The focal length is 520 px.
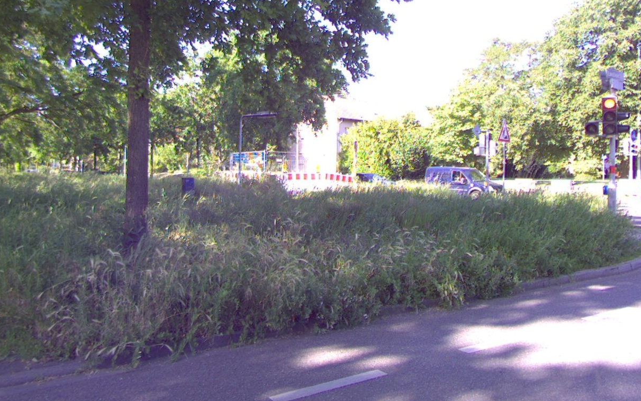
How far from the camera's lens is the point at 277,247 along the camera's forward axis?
6351 millimetres

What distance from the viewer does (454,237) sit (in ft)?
24.6

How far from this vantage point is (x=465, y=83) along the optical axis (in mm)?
52323

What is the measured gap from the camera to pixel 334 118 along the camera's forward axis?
59.2 m

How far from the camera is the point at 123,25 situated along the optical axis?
5.63m

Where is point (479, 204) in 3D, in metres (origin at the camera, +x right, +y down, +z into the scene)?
(2.97, 0.05, 10.31)

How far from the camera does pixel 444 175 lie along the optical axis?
2862 cm

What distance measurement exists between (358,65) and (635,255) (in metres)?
6.12

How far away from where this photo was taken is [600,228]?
921 cm

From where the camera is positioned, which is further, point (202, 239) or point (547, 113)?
point (547, 113)

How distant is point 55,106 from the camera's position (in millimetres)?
30596

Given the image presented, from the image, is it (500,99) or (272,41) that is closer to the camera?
(272,41)

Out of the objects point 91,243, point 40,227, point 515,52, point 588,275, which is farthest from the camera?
point 515,52

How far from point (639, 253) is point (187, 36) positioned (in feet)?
28.6

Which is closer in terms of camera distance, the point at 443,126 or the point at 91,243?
the point at 91,243

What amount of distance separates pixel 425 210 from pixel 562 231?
217 cm

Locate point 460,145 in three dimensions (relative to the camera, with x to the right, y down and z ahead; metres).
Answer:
(10.91, -4.17, 42.36)

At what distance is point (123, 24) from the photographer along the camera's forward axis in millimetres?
5769

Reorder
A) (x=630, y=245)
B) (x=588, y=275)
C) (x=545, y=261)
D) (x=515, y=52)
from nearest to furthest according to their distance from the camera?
(x=545, y=261), (x=588, y=275), (x=630, y=245), (x=515, y=52)

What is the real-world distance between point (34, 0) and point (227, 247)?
12.9 feet

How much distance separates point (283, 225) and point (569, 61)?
3054 cm

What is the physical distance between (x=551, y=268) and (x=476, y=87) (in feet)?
131

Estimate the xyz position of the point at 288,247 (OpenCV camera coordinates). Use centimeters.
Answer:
(-42, 57, 683)
